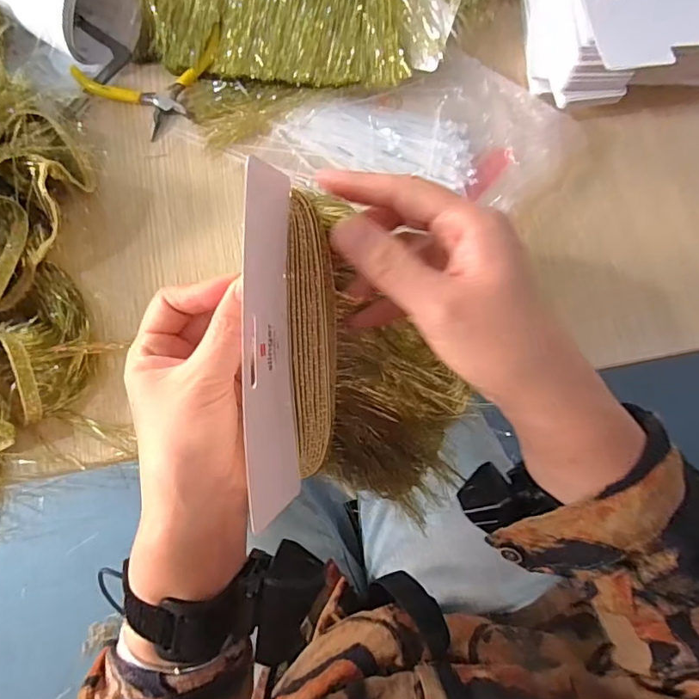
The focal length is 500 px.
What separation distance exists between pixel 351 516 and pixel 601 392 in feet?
1.478

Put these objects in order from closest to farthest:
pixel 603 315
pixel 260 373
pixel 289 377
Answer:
pixel 260 373 → pixel 289 377 → pixel 603 315

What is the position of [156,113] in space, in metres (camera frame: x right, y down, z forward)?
(-0.171, -0.206, 0.437)

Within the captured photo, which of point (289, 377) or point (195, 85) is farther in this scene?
point (195, 85)

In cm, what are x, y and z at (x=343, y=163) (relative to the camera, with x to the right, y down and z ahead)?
(-0.6, -15.9, 43.4)

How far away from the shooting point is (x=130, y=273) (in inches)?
16.01

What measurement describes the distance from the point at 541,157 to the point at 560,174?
2.3cm

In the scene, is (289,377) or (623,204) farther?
(623,204)

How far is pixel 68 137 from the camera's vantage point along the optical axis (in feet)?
1.367

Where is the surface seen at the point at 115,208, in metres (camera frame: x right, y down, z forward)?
(-0.198, -0.119, 0.418)

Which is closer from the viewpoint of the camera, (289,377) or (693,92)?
(289,377)

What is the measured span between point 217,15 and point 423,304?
0.373 meters

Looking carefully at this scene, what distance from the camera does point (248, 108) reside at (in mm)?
440

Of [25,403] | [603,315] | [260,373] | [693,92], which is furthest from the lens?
[693,92]

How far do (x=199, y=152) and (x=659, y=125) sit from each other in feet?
1.339

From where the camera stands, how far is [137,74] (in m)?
0.453

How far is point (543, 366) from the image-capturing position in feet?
0.735

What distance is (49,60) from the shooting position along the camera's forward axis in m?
0.442

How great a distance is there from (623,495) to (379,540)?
36.9 centimetres

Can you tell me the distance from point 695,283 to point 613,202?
0.094 meters

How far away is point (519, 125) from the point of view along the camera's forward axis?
0.436m

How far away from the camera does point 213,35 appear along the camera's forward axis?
1.438ft

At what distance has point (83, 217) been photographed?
0.413 m
